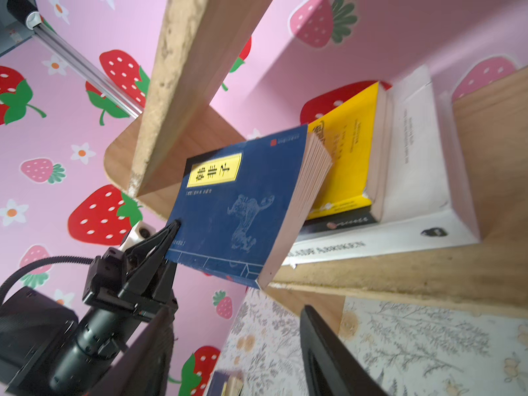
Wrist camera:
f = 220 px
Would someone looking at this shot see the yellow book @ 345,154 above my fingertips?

Yes.

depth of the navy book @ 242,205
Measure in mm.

~202 mm.

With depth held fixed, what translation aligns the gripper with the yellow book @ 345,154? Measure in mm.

Right: 105 mm / up: 24 mm.

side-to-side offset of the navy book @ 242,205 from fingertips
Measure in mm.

Right: 7 mm.

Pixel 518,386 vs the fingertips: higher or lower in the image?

Lower.

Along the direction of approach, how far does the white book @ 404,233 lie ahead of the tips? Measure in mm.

~71 mm.

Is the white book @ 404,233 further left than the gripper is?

No.

